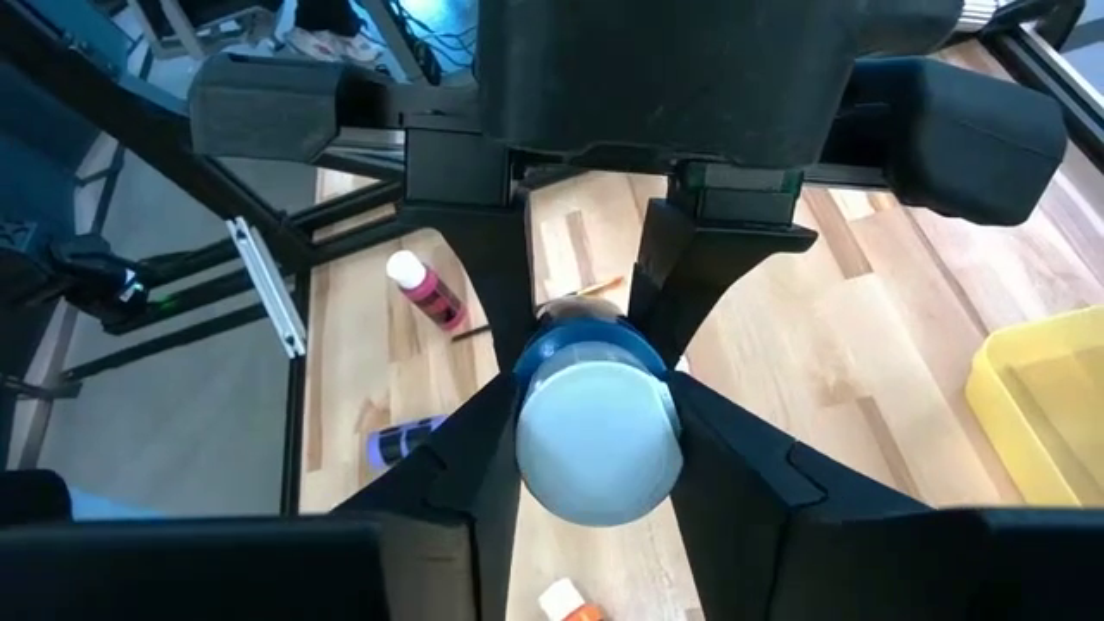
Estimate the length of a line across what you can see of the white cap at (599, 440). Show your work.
Real size: about 2.7 cm
Edge pixels: (599, 361), (599, 525)
Apparent size = 525 - 361 = 164 px
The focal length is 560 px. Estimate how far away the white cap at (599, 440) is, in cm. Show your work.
Distance from the camera = focal length * real size / apparent size = 560 * 2.7 / 164 = 9.2 cm
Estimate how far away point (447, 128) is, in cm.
12.2
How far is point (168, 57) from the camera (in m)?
1.84
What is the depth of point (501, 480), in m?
0.08
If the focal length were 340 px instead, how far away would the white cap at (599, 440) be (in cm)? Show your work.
Distance from the camera = focal length * real size / apparent size = 340 * 2.7 / 164 = 5.6 cm
